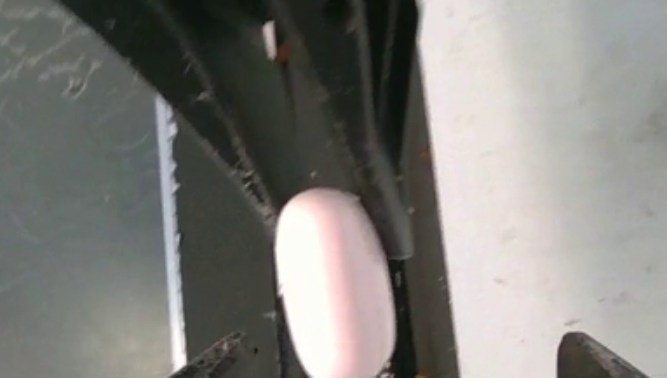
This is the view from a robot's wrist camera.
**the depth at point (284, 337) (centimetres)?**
39.3

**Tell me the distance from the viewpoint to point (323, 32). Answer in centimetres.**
17.3

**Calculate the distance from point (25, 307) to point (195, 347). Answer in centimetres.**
13.0

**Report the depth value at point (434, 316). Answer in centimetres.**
36.8

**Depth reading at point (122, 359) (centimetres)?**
43.6

